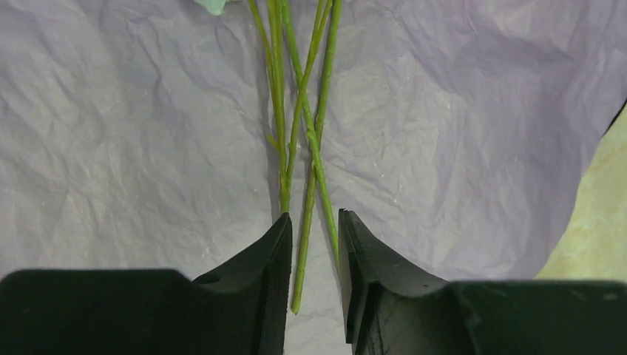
From the lens, the spot at pixel (228, 256) is about 7.5 inches away.
From the lens, the spot at pixel (420, 33) is about 8.6 inches away.
From the lens, the spot at pixel (555, 69) is about 10.1 inches away.
